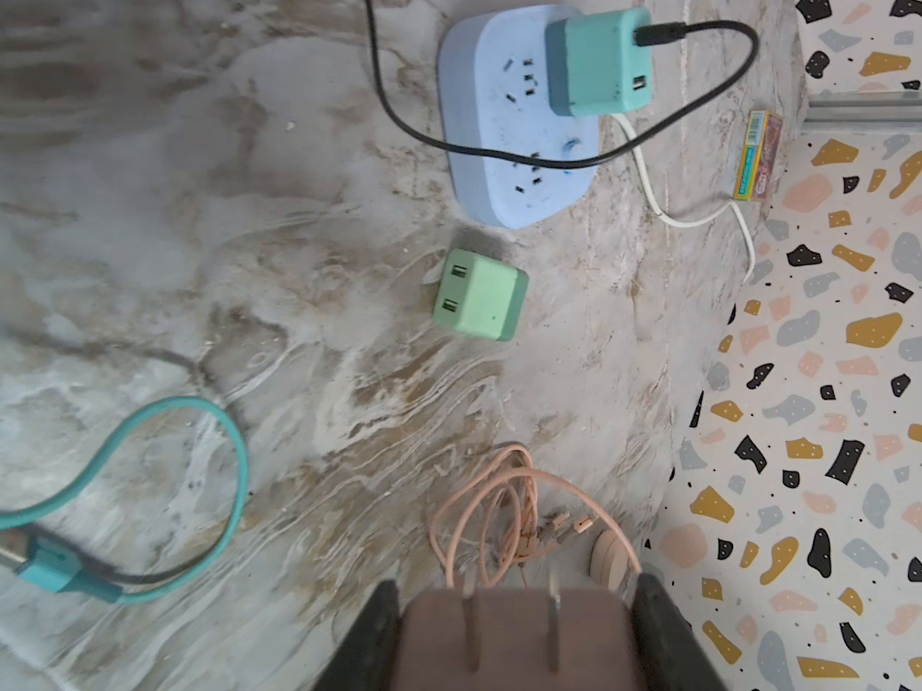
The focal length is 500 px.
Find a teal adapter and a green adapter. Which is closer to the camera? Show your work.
Teal adapter: at (601, 67), depth ≈ 23.2 cm
Green adapter: at (482, 285), depth ≈ 26.5 cm
Compare the depths: 23.2 < 26.5
Closer: teal adapter
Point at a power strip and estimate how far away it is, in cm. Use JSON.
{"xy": [493, 72], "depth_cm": 23.0}
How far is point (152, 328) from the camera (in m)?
0.182
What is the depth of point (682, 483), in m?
0.699
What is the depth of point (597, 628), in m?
0.080
